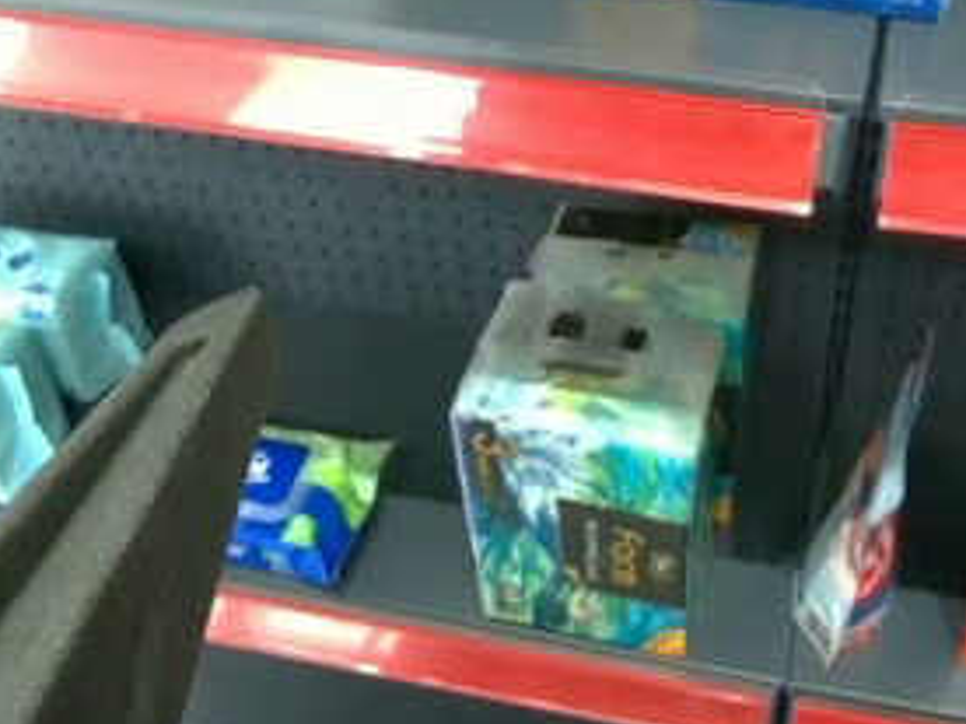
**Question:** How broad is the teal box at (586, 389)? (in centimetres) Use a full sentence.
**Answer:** The breadth of the teal box at (586, 389) is about 13.6 cm.

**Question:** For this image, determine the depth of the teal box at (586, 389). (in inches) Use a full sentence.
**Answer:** Measured from the camera, the teal box at (586, 389) is 24.2 in away.

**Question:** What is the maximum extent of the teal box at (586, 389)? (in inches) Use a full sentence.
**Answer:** The overall length of the teal box at (586, 389) works out to 8.4 in.

